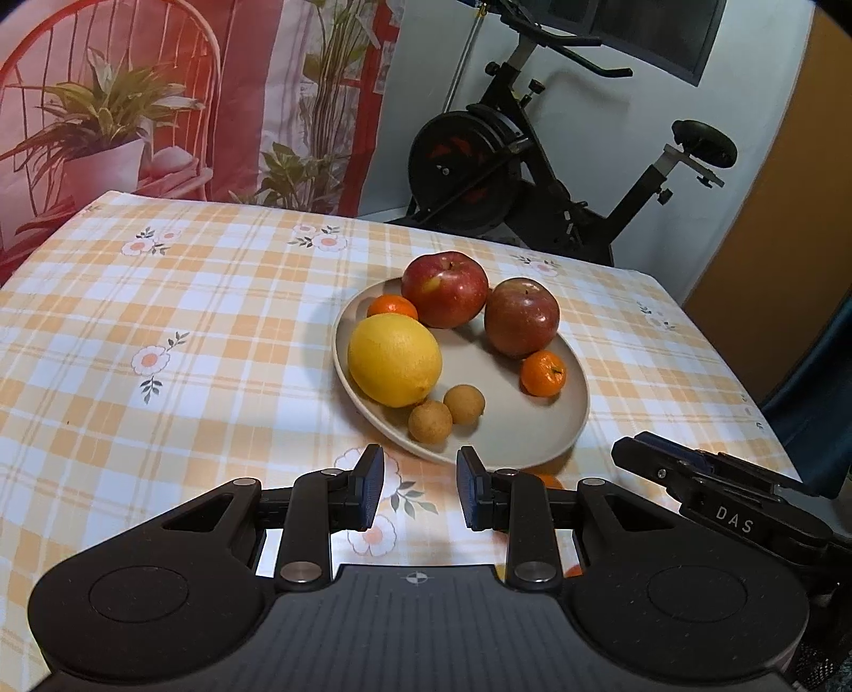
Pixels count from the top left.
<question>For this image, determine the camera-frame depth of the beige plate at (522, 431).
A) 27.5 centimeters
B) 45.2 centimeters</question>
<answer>A</answer>
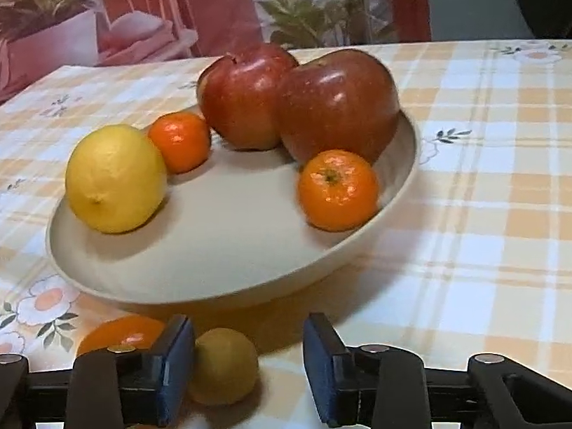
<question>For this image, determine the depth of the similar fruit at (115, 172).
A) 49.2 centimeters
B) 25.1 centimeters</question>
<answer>B</answer>
